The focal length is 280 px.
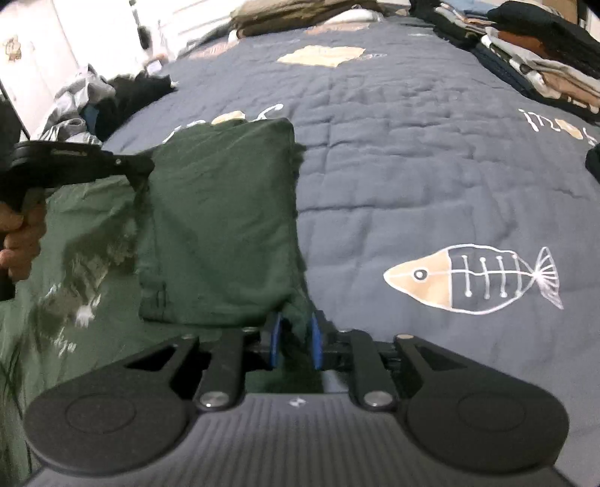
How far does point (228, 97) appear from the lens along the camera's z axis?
1.487 ft

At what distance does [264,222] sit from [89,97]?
59.1 cm

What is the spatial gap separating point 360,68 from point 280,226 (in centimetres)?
44.9

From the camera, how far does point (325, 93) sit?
14.84 inches

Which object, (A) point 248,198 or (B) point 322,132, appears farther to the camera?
(B) point 322,132

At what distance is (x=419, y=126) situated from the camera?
28.0 centimetres

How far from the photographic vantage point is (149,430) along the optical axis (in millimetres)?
42

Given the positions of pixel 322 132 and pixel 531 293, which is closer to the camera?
pixel 531 293

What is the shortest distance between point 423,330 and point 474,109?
0.327m

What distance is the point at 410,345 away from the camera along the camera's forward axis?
0.079m

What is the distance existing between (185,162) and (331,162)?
0.139 metres

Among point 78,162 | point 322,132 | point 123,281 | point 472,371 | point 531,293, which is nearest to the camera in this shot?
point 472,371

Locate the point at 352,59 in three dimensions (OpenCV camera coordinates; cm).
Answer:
(12.3, -42.4, 50.6)

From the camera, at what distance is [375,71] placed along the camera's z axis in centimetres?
42.6

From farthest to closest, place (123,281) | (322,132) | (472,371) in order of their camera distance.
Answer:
(322,132)
(123,281)
(472,371)

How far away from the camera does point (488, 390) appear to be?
0.167 feet

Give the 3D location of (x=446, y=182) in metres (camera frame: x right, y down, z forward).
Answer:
(0.131, -0.060, 0.215)

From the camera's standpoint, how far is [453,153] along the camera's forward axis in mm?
238

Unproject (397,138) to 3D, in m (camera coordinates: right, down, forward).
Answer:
(0.108, -0.119, 0.267)

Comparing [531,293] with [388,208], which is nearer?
[531,293]

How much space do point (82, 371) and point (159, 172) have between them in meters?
0.190

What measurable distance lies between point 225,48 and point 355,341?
4.100 feet

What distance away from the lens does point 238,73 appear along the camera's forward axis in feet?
1.889
